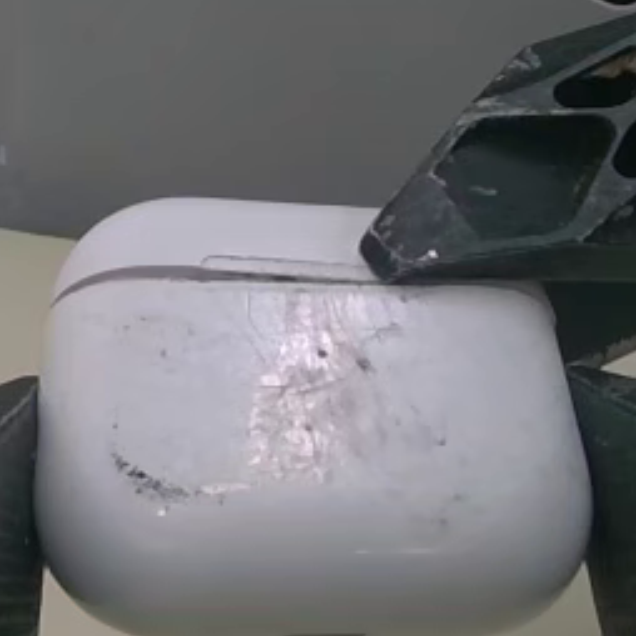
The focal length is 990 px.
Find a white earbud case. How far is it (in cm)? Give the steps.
Location: (306, 439)
Edge pixels: (38, 421), (577, 421)
Size in pixels = 577 - 38 = 539 px
True size ≈ 4.8 cm
Distance = focal length × true size / size in pixels = 990 × 4.8 / 539 = 8.8 cm
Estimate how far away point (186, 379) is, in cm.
8.6
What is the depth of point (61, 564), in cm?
8.3
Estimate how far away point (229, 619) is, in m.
0.082
